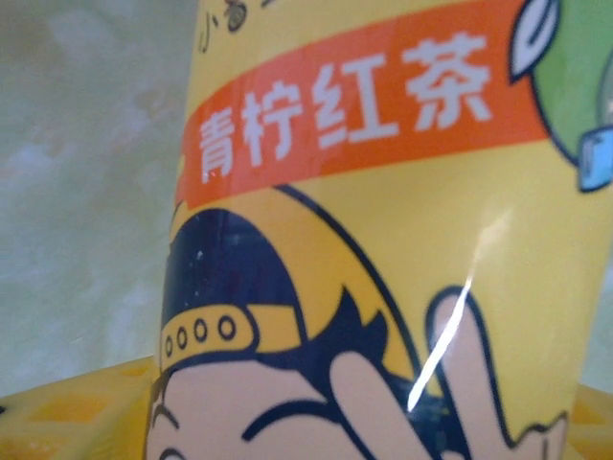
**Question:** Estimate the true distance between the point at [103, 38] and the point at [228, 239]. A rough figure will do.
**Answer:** 8 cm

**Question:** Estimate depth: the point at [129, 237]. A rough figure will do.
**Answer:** 11 cm

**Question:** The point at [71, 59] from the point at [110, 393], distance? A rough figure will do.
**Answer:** 9 cm

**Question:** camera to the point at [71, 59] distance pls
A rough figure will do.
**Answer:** 10 cm

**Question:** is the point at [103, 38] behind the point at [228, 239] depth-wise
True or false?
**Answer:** true

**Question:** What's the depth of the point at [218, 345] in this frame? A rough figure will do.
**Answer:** 6 cm

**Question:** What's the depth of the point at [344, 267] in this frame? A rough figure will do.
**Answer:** 5 cm

